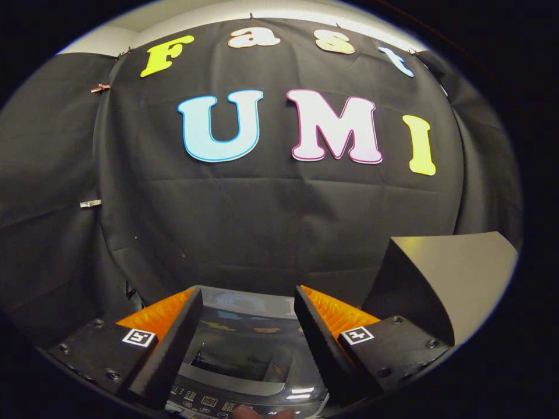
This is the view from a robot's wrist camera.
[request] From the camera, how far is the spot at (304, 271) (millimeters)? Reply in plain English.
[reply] The depth of the spot at (304, 271) is 629 mm.
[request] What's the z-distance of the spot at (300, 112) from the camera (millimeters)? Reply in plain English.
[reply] From the viewpoint of this photo, the spot at (300, 112) is 549 mm away.
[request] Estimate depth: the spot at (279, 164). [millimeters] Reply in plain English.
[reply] Looking through the camera, the spot at (279, 164) is about 579 mm away.
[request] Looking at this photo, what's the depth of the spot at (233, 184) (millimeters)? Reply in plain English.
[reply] From where the picture was taken, the spot at (233, 184) is about 582 mm away.
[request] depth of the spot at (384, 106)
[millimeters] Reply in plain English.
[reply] The distance from the camera to the spot at (384, 106) is 544 mm.
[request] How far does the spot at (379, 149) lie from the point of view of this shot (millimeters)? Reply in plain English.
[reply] By my estimate, the spot at (379, 149) is 575 mm from the camera.
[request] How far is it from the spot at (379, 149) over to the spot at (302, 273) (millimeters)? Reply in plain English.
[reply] A straight line from the spot at (379, 149) to the spot at (302, 273) would be 564 mm long.
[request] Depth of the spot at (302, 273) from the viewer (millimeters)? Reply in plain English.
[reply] From where the picture was taken, the spot at (302, 273) is about 629 mm away.
